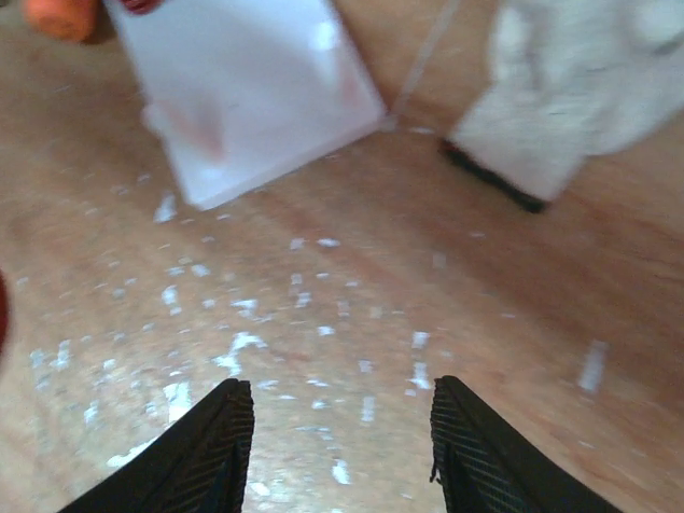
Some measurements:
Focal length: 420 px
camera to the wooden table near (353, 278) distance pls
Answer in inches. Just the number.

9.3

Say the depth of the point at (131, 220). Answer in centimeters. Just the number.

25.0

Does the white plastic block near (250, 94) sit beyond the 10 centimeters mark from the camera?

yes

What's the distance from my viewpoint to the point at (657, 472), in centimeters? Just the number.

21.0

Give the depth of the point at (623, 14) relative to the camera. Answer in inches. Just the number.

8.9

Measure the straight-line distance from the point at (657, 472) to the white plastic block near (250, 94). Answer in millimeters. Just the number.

293

